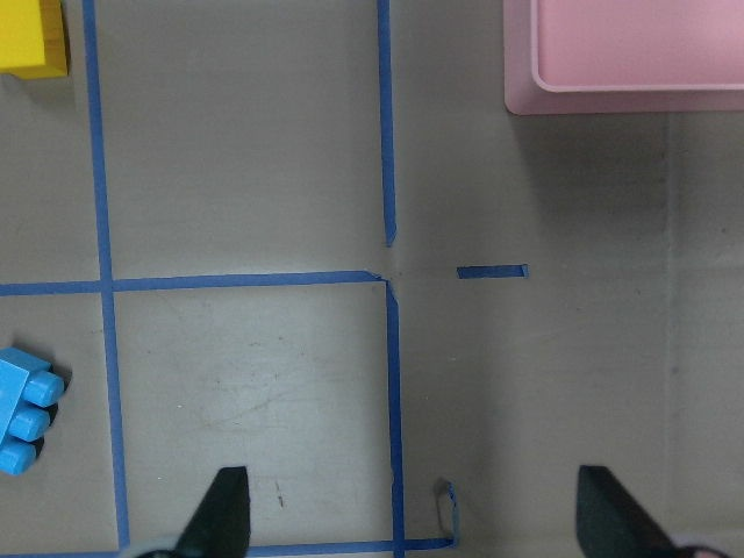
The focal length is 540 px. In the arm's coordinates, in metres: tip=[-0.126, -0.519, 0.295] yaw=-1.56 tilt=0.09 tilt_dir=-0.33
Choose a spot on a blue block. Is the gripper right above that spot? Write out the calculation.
Blue block: at (23, 409)
Where the gripper would land: (382, 339)
Gap right in the picture ≈ -0.294 m
Gap up in the picture ≈ -0.047 m
Picture right, in the arm's axes = (cos(yaw), sin(yaw)) = (cos(-1.56), sin(-1.56)) = (0.011, -1.000)
Picture up, in the arm's axes = (-sin(yaw), cos(yaw)) = (1.000, 0.011)
Move = gap right × picture right + gap up × picture up = -0.294 × (0.011, -1.000) + (-0.047) × (1.000, 0.011) = (-0.050, 0.293) m
Target = tip + move = (-0.126, -0.519) + (-0.050, 0.293) = (-0.176, -0.226) m
Length of the move = √((-0.050)² + 0.293²) = 0.297 m
Lined up (within 0.02 m)? 0.297 ≥ 0.02, so no
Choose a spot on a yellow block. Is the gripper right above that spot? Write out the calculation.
Yellow block: at (29, 38)
Where the gripper would land: (382, 339)
Gap right in the picture ≈ -0.263 m
Gap up in the picture ≈ 0.242 m
Picture right, in the arm's axes = (cos(yaw), sin(yaw)) = (cos(-1.56), sin(-1.56)) = (0.011, -1.000)
Picture up, in the arm's axes = (-sin(yaw), cos(yaw)) = (1.000, 0.011)
Move = gap right × picture right + gap up × picture up = -0.263 × (0.011, -1.000) + 0.242 × (1.000, 0.011) = (0.239, 0.266) m
Target = tip + move = (-0.126, -0.519) + (0.239, 0.266) = (0.113, -0.253) m
Length of the move = √(0.239² + 0.266²) = 0.358 m
Lined up (within 0.02 m)? 0.358 ≥ 0.02, so no
